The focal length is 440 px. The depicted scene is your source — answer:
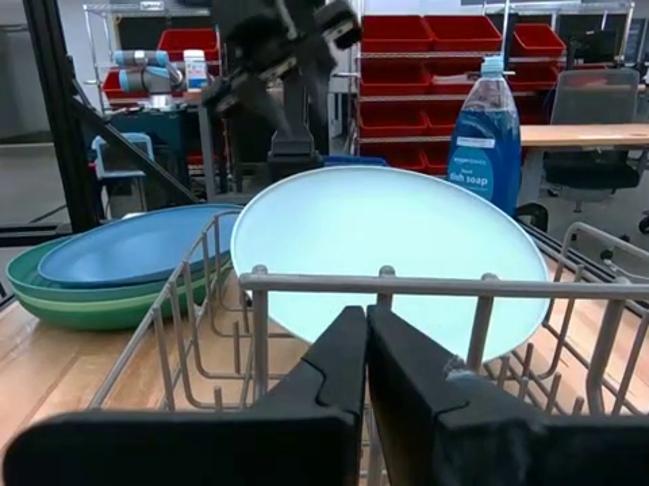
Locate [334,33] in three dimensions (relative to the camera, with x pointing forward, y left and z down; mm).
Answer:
(424, -10, -203)

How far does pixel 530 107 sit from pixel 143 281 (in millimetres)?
3829

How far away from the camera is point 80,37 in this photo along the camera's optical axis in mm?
3714

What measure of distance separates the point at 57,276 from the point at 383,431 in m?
0.49

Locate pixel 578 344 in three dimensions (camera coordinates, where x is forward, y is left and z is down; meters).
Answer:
(0.426, -0.245, 0.099)

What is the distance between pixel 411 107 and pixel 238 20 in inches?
126.91

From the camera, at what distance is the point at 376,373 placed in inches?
3.55

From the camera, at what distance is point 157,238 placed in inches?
23.19

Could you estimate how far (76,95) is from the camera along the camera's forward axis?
71.2 cm

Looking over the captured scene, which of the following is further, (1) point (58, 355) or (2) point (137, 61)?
(2) point (137, 61)

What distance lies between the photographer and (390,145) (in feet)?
11.31

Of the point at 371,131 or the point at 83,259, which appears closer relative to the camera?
the point at 83,259

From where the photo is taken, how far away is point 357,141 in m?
3.44

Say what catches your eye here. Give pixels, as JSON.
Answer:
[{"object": "plate", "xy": [388, 257]}]

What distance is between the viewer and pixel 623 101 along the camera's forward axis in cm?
259.1

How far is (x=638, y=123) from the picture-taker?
2.77 m

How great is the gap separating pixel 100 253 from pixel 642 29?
4594 millimetres

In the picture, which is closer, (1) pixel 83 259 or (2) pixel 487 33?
(1) pixel 83 259
